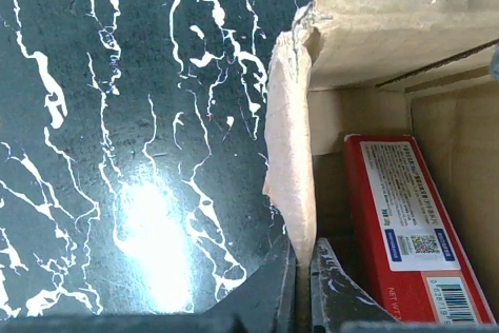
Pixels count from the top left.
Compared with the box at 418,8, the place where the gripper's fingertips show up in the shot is lower.
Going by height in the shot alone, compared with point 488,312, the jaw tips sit higher.
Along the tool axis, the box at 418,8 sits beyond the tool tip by 2 centimetres.
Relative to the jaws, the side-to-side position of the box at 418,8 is 3 centimetres right.
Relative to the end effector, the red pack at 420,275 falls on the right.
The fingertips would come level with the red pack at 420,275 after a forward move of 2 centimetres.
